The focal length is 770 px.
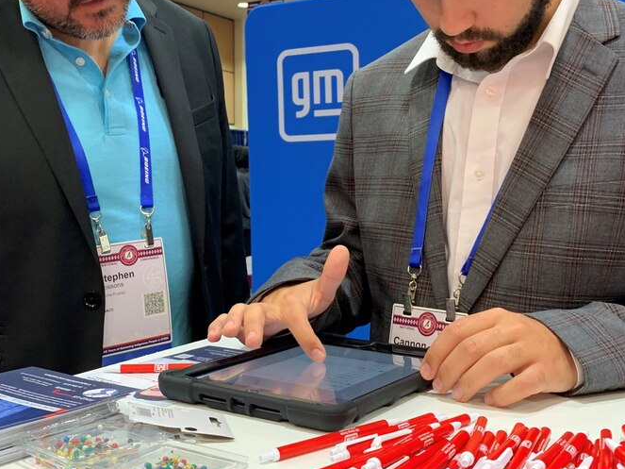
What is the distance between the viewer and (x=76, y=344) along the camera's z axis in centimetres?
148

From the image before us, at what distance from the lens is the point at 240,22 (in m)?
11.9

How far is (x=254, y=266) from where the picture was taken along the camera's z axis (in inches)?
95.8

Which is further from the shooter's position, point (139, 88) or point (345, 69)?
point (345, 69)

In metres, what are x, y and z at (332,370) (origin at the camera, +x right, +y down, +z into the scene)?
(0.02, 0.17, 0.99)

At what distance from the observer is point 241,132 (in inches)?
449

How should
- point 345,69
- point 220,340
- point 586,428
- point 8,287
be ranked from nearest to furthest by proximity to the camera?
1. point 586,428
2. point 220,340
3. point 8,287
4. point 345,69

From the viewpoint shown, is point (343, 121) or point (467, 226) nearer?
point (467, 226)

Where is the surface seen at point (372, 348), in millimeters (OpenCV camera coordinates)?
(84, 159, 1095)

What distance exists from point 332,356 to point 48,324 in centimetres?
66

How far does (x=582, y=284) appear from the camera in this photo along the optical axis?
45.3 inches

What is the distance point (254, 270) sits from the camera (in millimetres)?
2431

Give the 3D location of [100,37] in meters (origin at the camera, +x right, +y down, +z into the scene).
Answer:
(-0.44, -0.41, 1.55)

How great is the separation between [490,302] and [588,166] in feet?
0.82

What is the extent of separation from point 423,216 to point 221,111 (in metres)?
0.84

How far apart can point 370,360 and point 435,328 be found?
0.62 feet

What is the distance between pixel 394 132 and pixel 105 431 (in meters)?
0.74

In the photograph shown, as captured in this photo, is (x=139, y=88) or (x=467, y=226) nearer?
(x=467, y=226)

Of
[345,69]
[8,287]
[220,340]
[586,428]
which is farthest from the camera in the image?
[345,69]

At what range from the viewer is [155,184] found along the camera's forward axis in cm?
162

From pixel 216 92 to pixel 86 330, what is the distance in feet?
2.36

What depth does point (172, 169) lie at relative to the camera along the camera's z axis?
5.44ft

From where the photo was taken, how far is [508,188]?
1.15m
